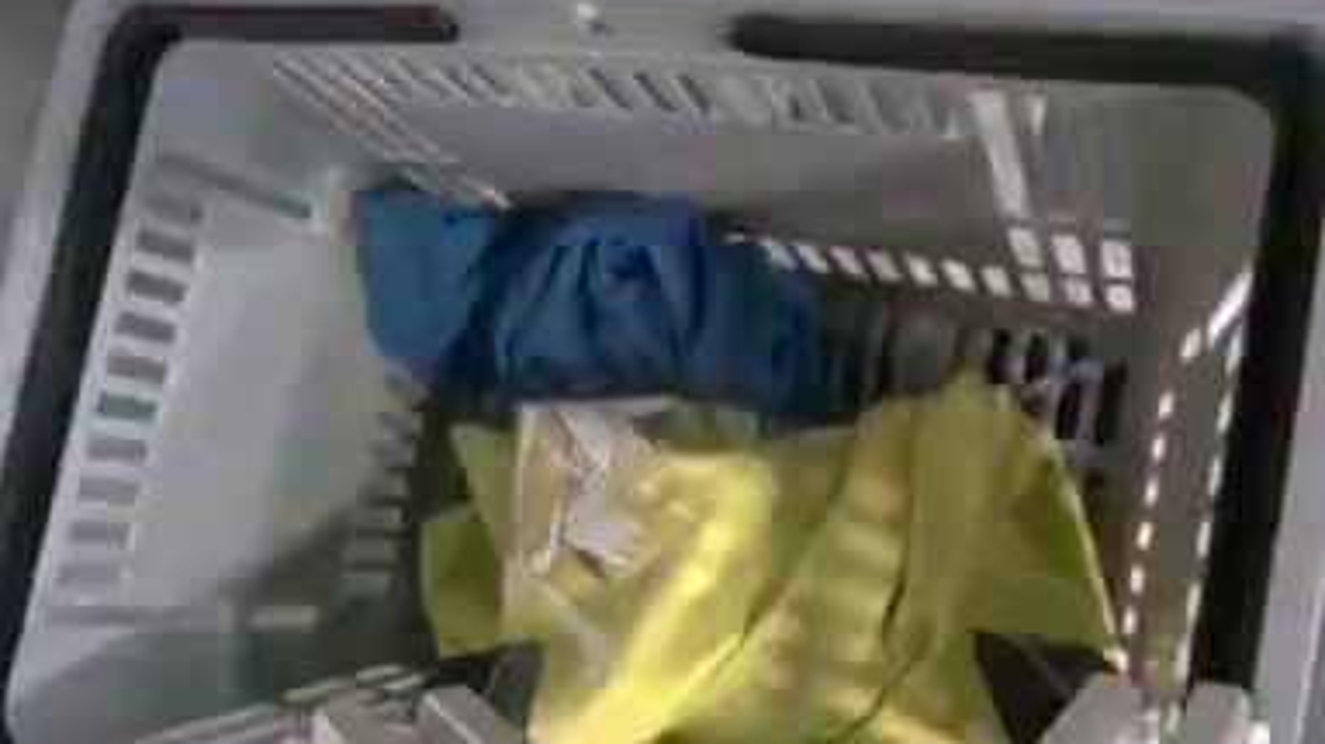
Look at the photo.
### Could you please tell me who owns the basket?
I can't tell who owns the basket from the photo.

### how far away is the basket @ (652, 1) from the camera in this shot
approximately 326 millimetres

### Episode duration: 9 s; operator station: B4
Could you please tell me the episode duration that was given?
9 s

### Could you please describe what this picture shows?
The picture looks down into a light-coloured plastic basket with slotted sides, holding a crumpled blue cloth item and a crumpled yellow one, with parts of what seems to be a gripper at the bottom edge.

### Would a 200 millimetres slot accommodate the blue garment @ (593, 302) widthwise?
yes

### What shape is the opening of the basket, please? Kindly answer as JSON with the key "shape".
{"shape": "rectangular with rounded corners"}

